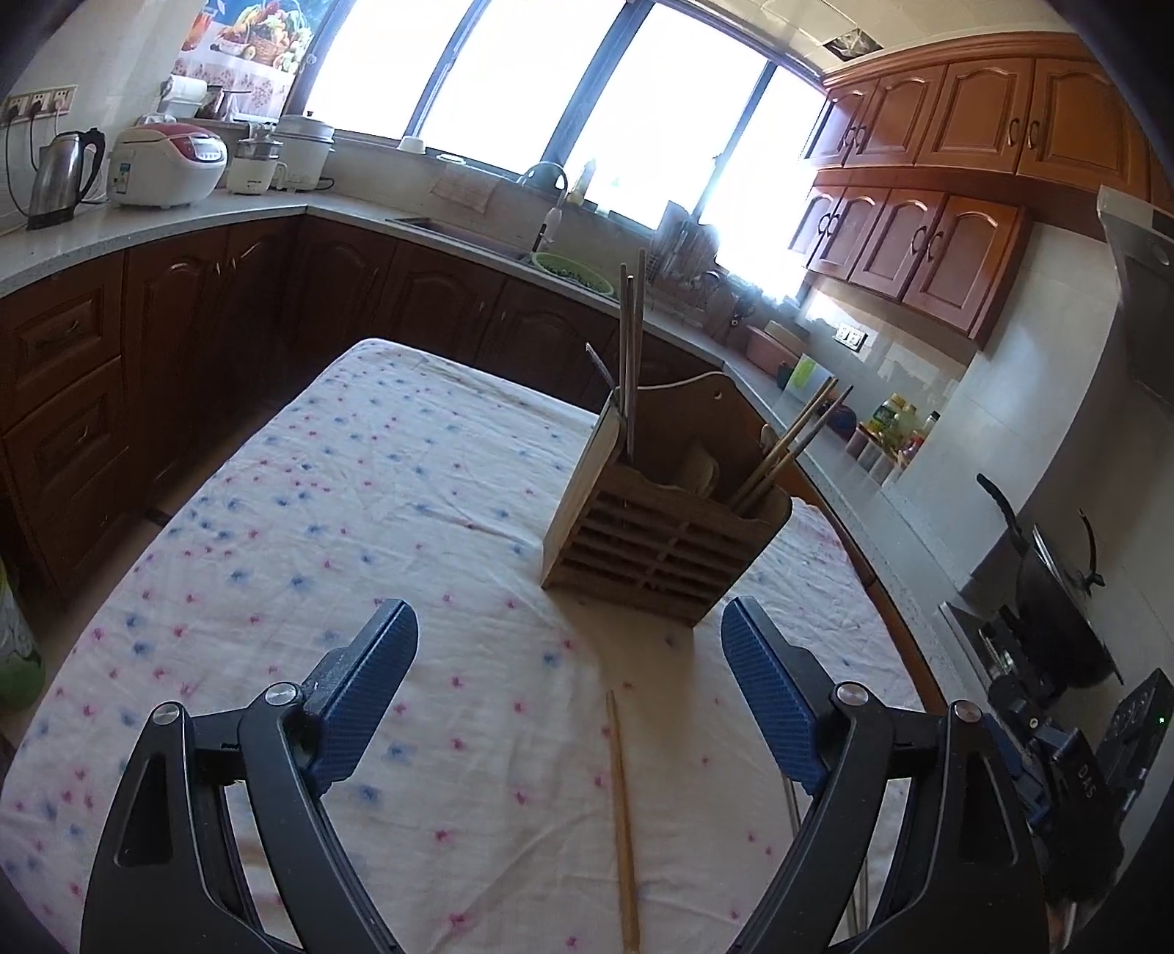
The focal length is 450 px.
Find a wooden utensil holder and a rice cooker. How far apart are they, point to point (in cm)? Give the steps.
Wooden utensil holder: at (629, 538), depth ≈ 31.2 cm
Rice cooker: at (307, 137), depth ≈ 110.1 cm
Offset in the image plane ≈ 164.4 cm
Depth offset = 110.1 − 31.2 = 78.9 cm
Total distance = √(offset in the image plane² + depth offset²) = √(164.4² + 78.9²) = 182.4 cm
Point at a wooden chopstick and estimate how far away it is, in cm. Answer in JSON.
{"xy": [617, 800], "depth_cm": 21.3}
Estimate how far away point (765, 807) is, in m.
0.232
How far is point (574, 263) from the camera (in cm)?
154.3
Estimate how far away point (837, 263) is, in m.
1.266
